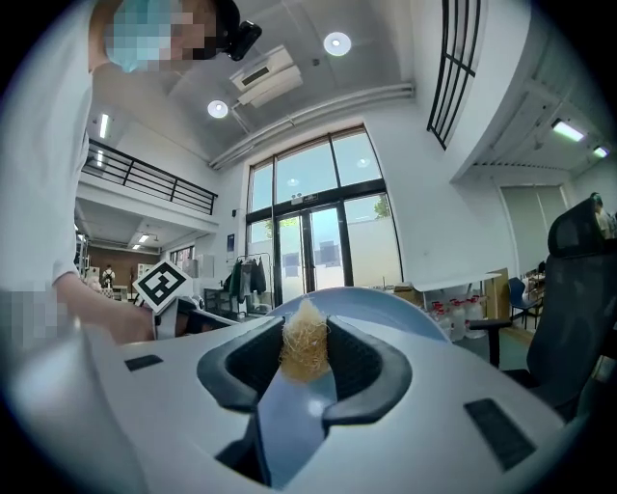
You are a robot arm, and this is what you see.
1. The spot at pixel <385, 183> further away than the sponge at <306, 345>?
yes
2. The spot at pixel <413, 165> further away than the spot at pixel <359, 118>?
no
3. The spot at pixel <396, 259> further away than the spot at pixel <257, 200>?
no
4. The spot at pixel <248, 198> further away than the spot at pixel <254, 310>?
yes
